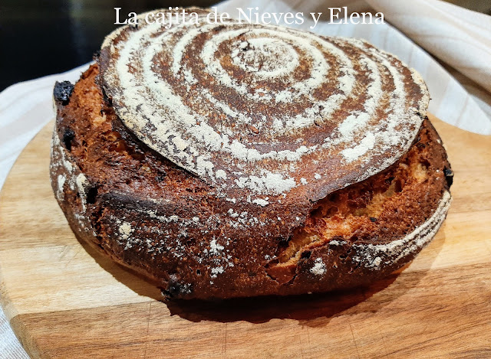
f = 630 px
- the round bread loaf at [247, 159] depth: 12.8 inches
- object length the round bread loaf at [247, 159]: 8.3 inches
